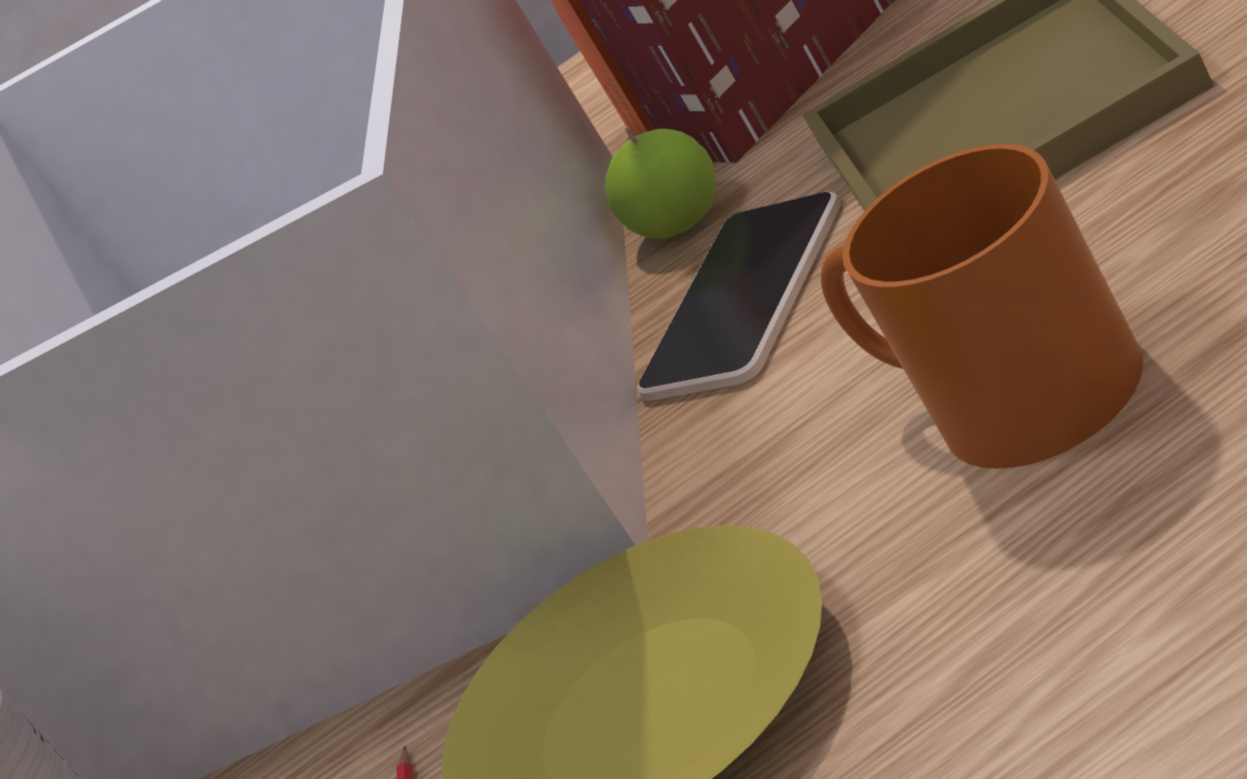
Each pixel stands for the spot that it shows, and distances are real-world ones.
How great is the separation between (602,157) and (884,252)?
0.392m

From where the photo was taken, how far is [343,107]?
1325 millimetres

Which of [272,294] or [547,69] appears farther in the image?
[547,69]

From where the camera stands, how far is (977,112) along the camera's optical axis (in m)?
1.185

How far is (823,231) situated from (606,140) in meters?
0.268

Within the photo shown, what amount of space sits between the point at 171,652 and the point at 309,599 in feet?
0.225

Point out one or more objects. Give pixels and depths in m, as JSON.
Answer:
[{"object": "plate", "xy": [645, 664], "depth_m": 0.959}, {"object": "phone", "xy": [739, 298], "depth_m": 1.149}]

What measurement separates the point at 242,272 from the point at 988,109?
0.427 metres

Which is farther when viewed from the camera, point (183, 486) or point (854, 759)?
point (183, 486)

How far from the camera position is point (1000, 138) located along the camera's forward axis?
1152mm

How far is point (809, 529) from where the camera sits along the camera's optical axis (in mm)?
982

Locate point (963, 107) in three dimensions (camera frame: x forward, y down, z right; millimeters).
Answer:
(1197, -145, 174)

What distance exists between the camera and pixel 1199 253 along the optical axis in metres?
0.993

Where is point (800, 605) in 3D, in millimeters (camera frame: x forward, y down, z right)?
(914, 85, 69)

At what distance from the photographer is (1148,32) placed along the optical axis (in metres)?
1.133

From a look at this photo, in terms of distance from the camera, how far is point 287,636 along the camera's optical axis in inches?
40.70

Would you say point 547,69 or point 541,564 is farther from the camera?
point 547,69

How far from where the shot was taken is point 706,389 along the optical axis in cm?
111.0
